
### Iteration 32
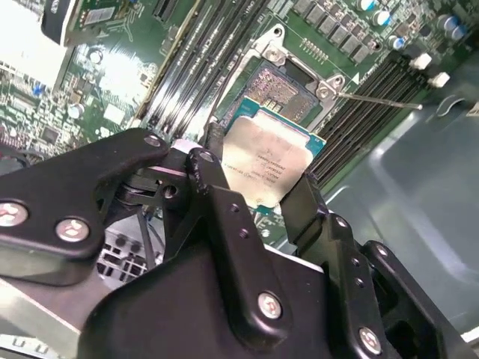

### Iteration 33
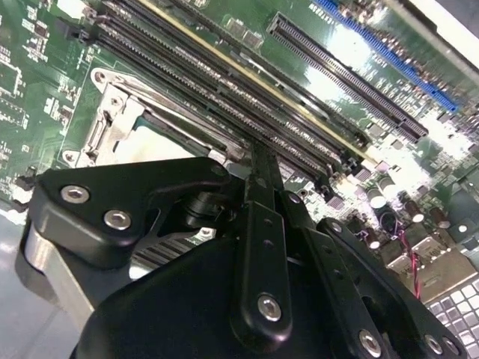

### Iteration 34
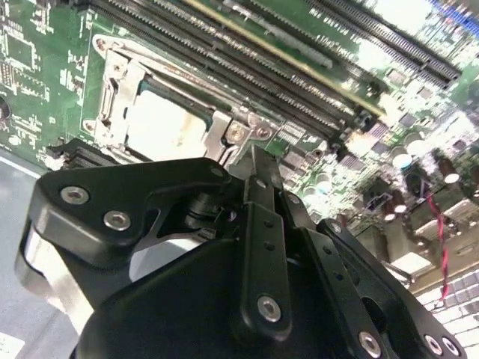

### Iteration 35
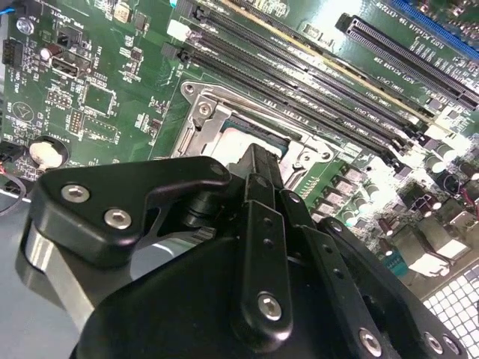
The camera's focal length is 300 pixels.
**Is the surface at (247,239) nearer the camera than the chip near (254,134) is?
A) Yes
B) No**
A) Yes

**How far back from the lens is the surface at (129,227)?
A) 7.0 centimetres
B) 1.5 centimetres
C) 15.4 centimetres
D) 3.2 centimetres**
A) 7.0 centimetres

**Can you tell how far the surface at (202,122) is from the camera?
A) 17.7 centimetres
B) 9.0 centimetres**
A) 17.7 centimetres

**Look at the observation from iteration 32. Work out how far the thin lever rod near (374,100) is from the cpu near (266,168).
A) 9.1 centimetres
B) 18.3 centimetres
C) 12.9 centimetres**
C) 12.9 centimetres

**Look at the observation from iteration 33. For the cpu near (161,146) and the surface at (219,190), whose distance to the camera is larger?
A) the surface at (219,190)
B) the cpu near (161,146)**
B) the cpu near (161,146)

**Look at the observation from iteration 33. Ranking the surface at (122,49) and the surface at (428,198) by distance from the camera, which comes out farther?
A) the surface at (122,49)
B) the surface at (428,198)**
B) the surface at (428,198)

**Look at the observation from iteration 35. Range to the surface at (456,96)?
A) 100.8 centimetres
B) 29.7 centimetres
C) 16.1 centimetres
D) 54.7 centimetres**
C) 16.1 centimetres

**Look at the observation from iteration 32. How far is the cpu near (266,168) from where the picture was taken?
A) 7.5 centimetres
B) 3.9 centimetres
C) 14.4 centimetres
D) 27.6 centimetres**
C) 14.4 centimetres

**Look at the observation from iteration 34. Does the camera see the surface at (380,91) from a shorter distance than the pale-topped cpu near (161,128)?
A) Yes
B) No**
A) Yes

